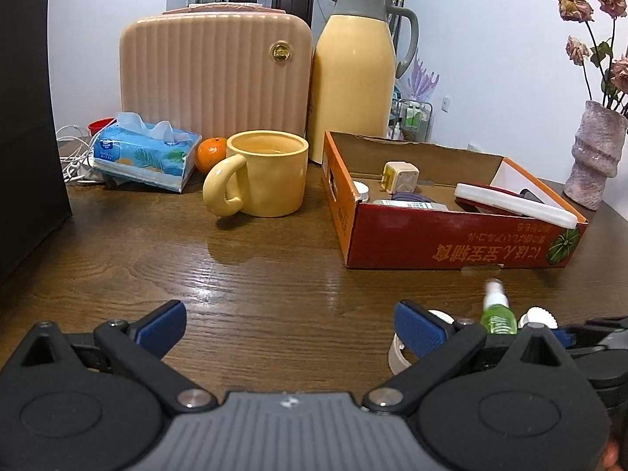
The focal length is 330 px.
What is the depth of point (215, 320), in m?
0.238
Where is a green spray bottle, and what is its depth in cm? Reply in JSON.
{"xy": [496, 316], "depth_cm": 21.0}
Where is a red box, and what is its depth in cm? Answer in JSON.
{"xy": [459, 243], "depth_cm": 28.9}
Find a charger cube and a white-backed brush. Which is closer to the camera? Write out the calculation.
Charger cube: pixel (400, 177), depth ~ 43.4 cm
White-backed brush: pixel (516, 205), depth ~ 30.7 cm
Comparison: 30.7 < 43.4
Answer: white-backed brush
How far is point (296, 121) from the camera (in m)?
0.481
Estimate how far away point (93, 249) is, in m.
0.294
